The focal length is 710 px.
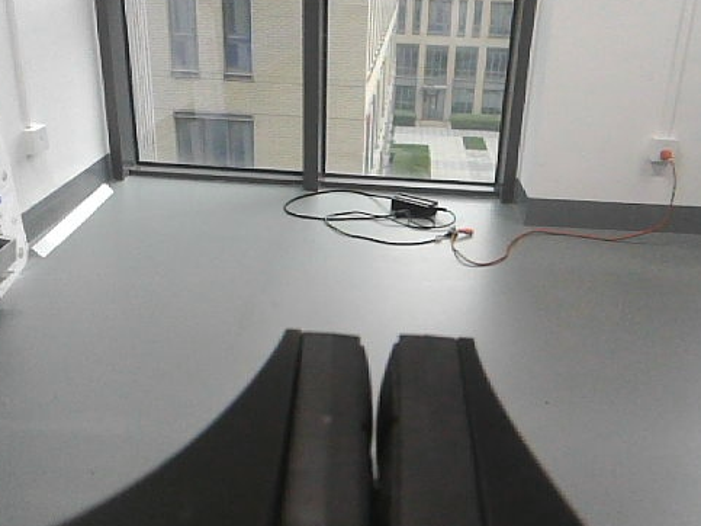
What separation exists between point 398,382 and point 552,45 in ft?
8.425

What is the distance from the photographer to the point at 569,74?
8.141 feet

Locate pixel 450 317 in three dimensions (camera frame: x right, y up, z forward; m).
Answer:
(0.286, -0.153, 1.999)

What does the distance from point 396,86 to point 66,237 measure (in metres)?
1.366

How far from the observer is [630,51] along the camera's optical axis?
242.6cm

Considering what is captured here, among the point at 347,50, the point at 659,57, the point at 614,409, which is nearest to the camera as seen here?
the point at 614,409

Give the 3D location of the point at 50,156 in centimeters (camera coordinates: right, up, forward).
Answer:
(-103.1, 36.9, 244.8)

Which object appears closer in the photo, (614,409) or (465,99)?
(614,409)

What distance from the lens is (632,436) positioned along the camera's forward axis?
1546 millimetres

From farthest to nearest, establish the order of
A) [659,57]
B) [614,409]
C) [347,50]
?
[347,50]
[659,57]
[614,409]

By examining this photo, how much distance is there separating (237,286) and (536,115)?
1.272 metres

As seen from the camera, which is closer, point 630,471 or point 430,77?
point 630,471

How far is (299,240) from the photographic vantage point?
2466 mm

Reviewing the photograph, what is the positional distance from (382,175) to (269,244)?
2.443ft

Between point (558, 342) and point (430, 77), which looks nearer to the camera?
point (558, 342)

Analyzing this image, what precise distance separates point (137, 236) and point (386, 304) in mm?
952

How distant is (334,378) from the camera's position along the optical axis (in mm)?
110

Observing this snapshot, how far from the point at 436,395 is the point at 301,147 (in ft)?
9.496

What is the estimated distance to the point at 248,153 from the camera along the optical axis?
117.93 inches

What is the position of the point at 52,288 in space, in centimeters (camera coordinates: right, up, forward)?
(-86.4, -7.3, 209.3)

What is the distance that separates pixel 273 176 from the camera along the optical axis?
2976mm

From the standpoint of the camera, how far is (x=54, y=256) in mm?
2289

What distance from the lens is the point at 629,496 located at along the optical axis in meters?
1.384
